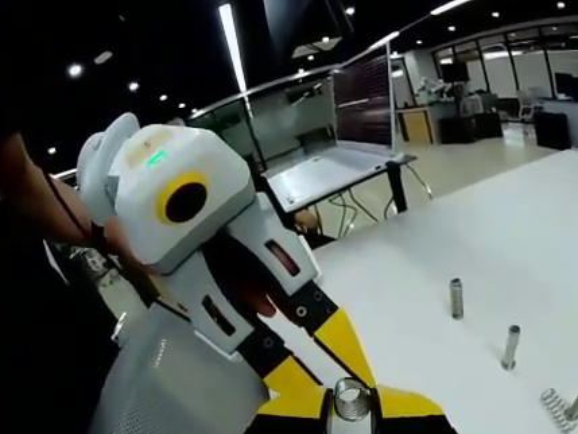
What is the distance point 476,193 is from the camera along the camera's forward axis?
60.0cm

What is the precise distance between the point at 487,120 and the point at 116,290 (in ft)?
21.179

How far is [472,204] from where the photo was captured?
0.554 m

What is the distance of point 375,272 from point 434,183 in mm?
2873

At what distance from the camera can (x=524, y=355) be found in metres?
0.197

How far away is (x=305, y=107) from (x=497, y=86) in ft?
13.145

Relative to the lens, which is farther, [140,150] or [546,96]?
[546,96]

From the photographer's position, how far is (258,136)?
613.4 centimetres

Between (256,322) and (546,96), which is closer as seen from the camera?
(256,322)

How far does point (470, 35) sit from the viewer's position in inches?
159.32

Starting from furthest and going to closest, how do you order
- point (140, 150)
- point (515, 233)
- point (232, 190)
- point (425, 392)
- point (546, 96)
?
point (546, 96), point (515, 233), point (425, 392), point (232, 190), point (140, 150)

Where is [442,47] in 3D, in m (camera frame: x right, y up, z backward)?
(2.921, 3.758, -4.629)

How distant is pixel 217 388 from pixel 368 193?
10.479ft

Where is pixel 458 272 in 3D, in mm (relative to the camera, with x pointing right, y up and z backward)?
(255, -79, -371)

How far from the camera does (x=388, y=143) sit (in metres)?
0.539

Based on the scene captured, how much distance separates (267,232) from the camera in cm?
16.5

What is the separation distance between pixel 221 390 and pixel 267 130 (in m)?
6.191

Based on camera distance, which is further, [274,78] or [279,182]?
[274,78]

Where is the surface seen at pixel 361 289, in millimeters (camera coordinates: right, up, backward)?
(115, -115, -435)

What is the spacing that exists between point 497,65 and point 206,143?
20.062ft

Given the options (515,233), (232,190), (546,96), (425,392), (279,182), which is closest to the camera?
(232,190)

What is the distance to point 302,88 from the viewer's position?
19.171 feet

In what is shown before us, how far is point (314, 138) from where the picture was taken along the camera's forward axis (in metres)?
6.043
